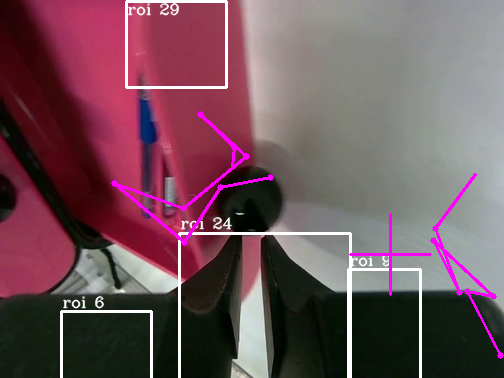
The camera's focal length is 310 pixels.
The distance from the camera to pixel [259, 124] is 138 mm.
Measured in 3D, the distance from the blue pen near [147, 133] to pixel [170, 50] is 89 mm.
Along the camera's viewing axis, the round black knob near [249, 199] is 114 mm out.
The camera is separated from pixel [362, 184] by 124 mm.
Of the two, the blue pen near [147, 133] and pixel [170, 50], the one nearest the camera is pixel [170, 50].
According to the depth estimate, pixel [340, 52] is 100 mm from the camera.
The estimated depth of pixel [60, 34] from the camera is 168 mm.
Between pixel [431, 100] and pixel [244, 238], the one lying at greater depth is pixel [244, 238].
